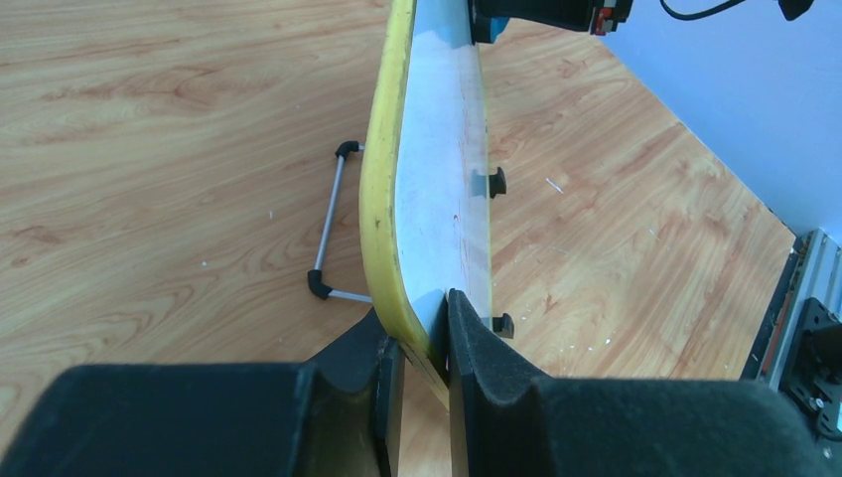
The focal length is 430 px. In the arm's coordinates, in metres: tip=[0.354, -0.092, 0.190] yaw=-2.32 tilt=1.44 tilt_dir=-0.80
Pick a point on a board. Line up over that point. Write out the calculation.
Board: pixel (425, 238)
Spot straight below the gripper: (426, 296)
Gap right in the picture: about -0.013 m
Gap up in the picture: about 0.000 m
Picture right, in the arm's axes = (cos(yaw), sin(yaw)) = (cos(-2.32), sin(-2.32)) = (-0.681, -0.732)
Picture up, in the arm's axes = (-sin(yaw), cos(yaw)) = (0.732, -0.681)
Move = gap right * picture right + gap up * picture up = -0.013 * (-0.681, -0.732) + 0.000 * (0.732, -0.681) = (0.009, 0.010) m
New position = tip + move = (0.354, -0.092) + (0.009, 0.010) = (0.363, -0.082) m
Distance to move = sqrt(0.009^2 + 0.010^2) = 0.013 m
Already lined up (within 0.02 m)? 0.013 < 0.02, so yes
